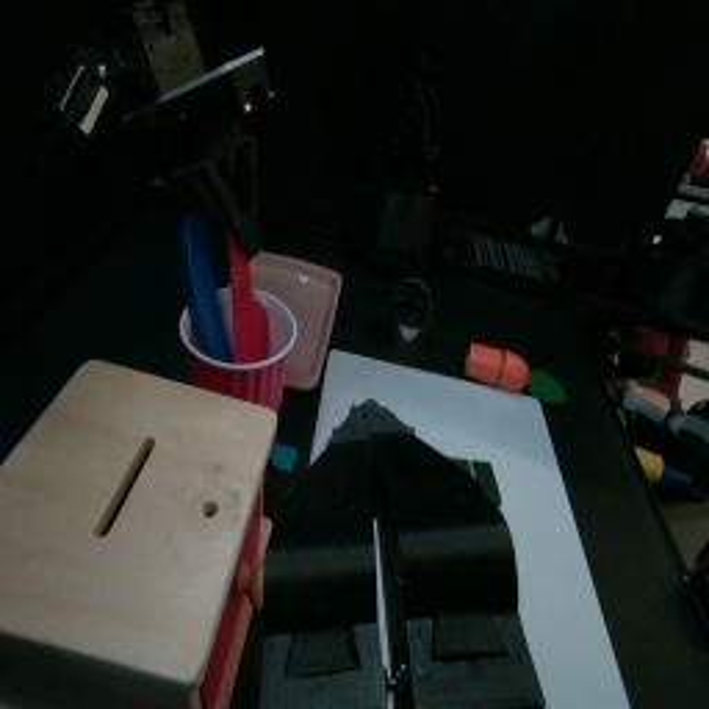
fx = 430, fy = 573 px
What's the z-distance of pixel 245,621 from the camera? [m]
The camera is separated from pixel 245,621 by 0.069m.
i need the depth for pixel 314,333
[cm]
Pixel 314,333 lies at roughly 57.8cm from the camera.
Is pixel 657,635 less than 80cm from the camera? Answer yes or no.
yes
